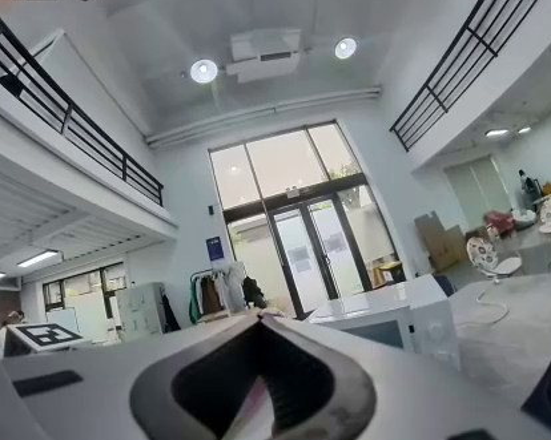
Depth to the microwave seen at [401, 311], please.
approx. 45.9 cm

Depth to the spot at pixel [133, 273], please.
approx. 359.1 cm

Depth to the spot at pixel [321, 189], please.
approx. 440.5 cm

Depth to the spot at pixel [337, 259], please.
approx. 406.6 cm

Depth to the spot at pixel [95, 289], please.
approx. 353.8 cm

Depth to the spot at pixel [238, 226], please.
approx. 415.2 cm

